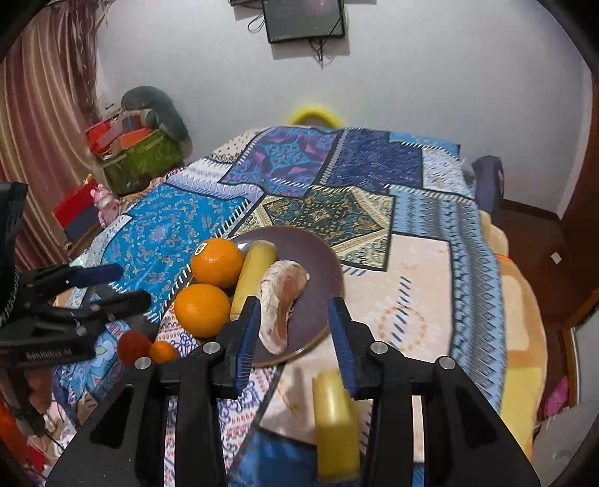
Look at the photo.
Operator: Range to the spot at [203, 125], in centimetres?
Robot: 130.5 cm
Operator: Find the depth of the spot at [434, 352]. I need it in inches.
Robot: 7.5 in
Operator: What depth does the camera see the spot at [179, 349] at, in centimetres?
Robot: 22.9 cm
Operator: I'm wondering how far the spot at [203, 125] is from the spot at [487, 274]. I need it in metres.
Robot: 1.618 m
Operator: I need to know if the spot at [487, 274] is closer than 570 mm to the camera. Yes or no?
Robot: yes
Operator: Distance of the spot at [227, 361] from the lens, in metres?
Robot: 0.069 m
